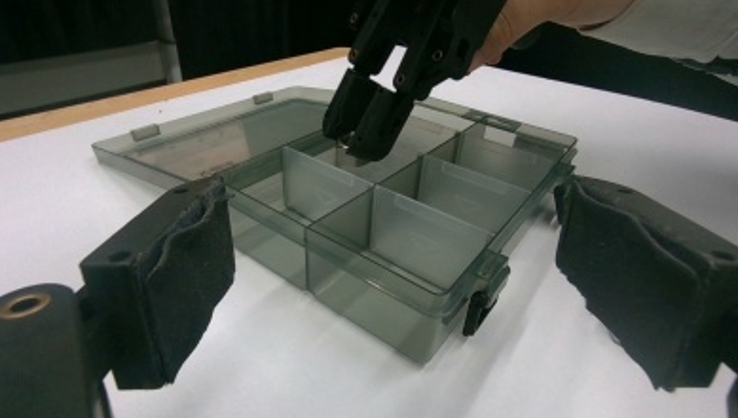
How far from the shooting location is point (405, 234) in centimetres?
20.6

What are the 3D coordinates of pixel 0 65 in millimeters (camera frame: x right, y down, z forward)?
(-1202, -468, 1338)

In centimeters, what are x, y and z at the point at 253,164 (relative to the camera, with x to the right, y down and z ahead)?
(-6.2, -2.4, 22.1)

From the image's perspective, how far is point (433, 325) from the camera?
151mm

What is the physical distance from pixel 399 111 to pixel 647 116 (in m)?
0.410

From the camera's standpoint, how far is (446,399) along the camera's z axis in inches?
6.13

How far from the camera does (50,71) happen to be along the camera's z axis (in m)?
1.384

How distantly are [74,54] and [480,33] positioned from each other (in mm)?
1706

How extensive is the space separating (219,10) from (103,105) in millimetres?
1298

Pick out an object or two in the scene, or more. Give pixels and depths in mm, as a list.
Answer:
- box (410, 234): 204 mm

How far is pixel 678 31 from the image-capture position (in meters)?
0.250

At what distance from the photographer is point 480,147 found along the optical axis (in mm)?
267

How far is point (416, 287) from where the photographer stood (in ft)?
0.476

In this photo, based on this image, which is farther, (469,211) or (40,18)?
(40,18)

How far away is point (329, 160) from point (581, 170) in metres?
0.216

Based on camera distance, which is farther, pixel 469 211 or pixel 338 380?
pixel 469 211

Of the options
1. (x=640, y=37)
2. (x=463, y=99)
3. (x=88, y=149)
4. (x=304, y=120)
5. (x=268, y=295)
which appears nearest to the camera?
(x=268, y=295)

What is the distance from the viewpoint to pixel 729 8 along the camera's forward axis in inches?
9.47
